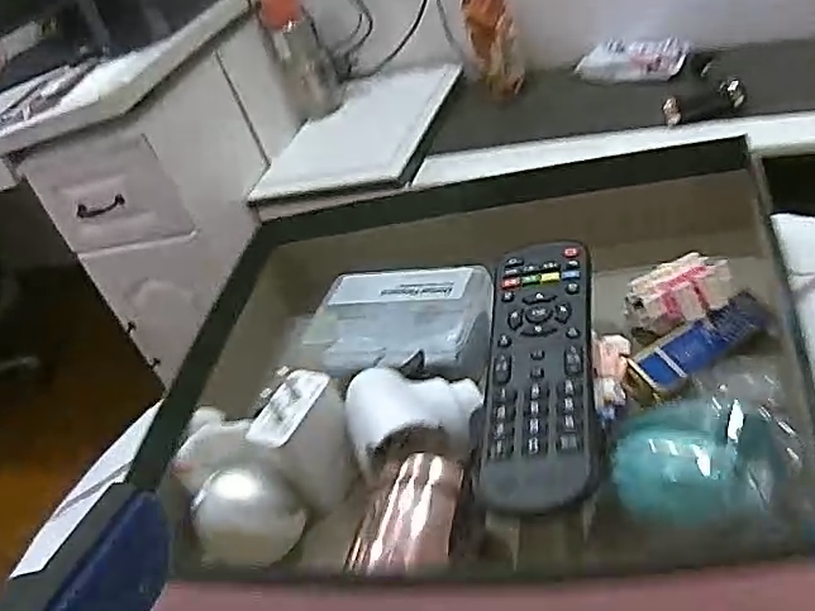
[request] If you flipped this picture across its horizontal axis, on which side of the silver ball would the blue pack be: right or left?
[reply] Right
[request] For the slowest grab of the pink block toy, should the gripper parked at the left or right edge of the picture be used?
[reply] Left
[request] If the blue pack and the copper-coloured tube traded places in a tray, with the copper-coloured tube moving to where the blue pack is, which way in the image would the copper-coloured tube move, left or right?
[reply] Right
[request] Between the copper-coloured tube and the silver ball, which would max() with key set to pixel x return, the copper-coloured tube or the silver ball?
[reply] The copper-coloured tube
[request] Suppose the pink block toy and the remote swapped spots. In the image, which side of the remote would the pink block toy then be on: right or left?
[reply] Left
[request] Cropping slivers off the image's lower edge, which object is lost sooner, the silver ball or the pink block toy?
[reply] The silver ball
